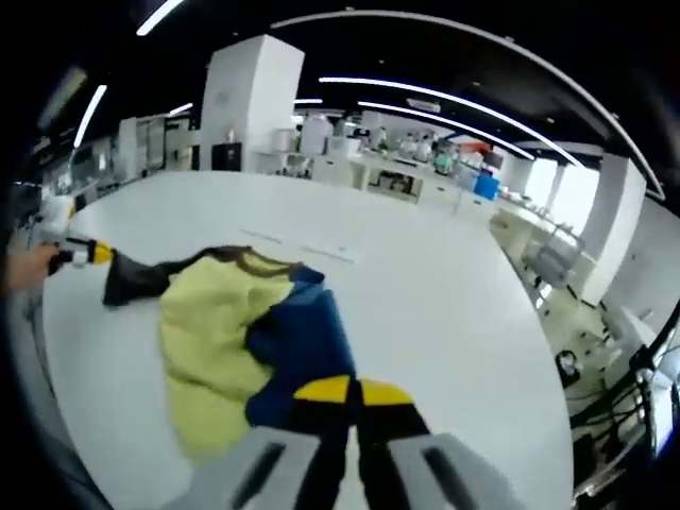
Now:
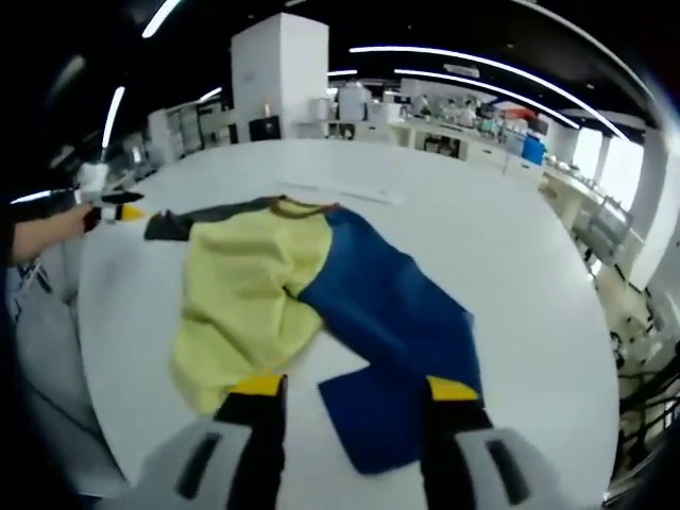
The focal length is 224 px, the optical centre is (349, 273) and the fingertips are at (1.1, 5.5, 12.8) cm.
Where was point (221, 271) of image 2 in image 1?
[197, 331]
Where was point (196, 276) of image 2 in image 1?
[172, 335]
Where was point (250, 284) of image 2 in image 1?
[224, 341]
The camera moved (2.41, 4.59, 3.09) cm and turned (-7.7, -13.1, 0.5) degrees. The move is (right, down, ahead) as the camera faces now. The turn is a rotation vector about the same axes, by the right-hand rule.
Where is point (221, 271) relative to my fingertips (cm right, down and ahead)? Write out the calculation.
Same point in image 1: (197, 331)
Lens distortion: too large to triangulate
Depth: about 25.5 cm
Right of the camera: about -16.5 cm
Down from the camera: about -0.3 cm
From the fingertips = (right, down, depth) - fingertips = (-16.5, -0.3, 25.5) - (1.1, 5.5, 12.8) = (-17.6, -5.8, 12.7) cm
Would closing now pinch that exact spot? no
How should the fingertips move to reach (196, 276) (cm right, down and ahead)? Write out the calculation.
Same point in image 1: (172, 335)
Lens distortion: too large to triangulate
Depth: about 24.4 cm
Right of the camera: about -20.2 cm
Down from the camera: about 0.4 cm
From the fingertips = (right, down, depth) - fingertips = (-20.2, 0.4, 24.4) - (1.1, 5.5, 12.8) = (-21.3, -5.1, 11.6) cm
Would closing now pinch that exact spot? no
